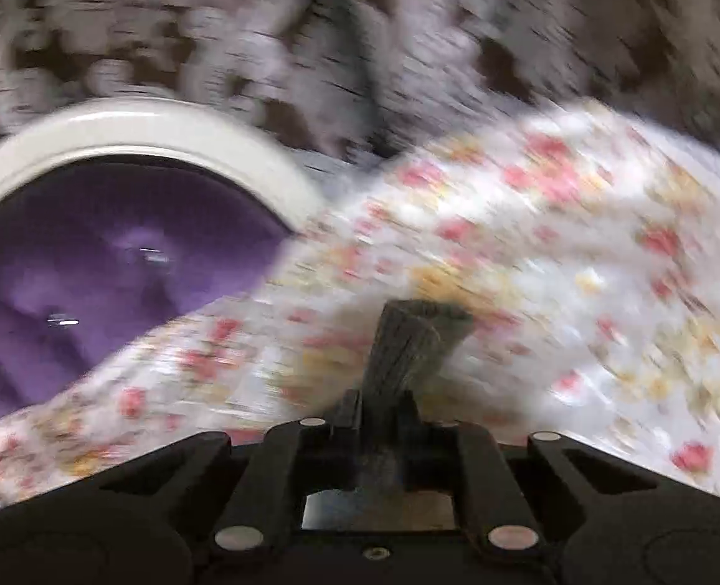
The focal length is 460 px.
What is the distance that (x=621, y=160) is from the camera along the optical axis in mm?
239

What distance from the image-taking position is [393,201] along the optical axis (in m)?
0.294

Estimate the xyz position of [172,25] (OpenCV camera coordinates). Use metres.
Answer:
(-0.137, -0.191, 0.275)

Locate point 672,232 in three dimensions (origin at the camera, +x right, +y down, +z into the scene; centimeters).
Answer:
(15.9, -3.1, 19.7)

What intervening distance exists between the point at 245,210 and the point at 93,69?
0.174m

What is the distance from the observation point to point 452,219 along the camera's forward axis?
266 mm

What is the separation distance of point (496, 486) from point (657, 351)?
13.6 centimetres

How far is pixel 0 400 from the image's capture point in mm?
334

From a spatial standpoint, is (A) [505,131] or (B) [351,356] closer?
(B) [351,356]

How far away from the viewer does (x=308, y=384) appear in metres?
0.229

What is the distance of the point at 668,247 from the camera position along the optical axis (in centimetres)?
19.2

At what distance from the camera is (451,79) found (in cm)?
32.8

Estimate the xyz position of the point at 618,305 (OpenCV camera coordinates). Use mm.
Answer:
(115, 6, 184)

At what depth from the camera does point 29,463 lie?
0.268 meters

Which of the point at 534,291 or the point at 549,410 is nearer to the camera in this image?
the point at 549,410

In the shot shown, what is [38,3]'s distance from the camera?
0.805ft

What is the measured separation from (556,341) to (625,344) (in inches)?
1.21

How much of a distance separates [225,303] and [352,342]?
0.131m

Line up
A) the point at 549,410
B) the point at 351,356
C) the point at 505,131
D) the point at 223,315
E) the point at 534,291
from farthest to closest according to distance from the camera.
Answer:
the point at 223,315
the point at 505,131
the point at 351,356
the point at 534,291
the point at 549,410

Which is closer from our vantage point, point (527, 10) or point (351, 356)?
point (351, 356)

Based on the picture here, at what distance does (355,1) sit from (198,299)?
25.1 cm

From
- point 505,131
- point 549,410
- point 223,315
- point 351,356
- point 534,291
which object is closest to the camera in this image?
point 549,410

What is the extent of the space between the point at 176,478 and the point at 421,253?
205mm
